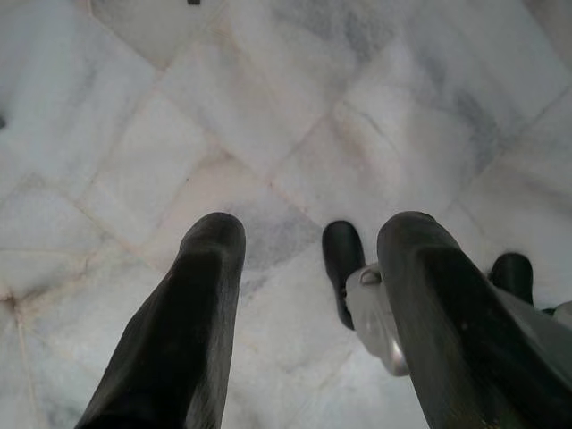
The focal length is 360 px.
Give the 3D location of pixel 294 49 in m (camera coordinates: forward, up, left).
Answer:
(0.628, 0.290, -0.011)

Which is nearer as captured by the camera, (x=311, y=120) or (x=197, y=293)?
(x=197, y=293)

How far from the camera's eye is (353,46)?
2.052 ft

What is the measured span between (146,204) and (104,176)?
0.092 meters

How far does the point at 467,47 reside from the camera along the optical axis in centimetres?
62.0

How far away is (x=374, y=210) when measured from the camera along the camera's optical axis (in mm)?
634

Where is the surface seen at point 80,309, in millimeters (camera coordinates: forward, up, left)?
(657, -176, 384)

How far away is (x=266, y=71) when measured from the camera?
2.069 ft

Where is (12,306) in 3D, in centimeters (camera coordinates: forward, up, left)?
(65.8, -17.0, 51.1)

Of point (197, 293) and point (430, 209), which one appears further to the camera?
point (430, 209)

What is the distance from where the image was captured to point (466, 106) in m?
0.624

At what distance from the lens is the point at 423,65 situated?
2.046 ft

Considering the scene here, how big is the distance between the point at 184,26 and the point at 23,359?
68.1 centimetres

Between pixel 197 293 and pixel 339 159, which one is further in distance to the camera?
pixel 339 159

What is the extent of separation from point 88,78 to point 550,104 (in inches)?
32.31

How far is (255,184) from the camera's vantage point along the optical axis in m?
0.638

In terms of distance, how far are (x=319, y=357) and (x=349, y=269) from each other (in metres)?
0.176

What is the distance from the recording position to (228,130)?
636mm

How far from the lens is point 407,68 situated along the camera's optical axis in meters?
0.624

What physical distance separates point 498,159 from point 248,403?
62.4cm

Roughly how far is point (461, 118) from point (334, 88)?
8.98 inches
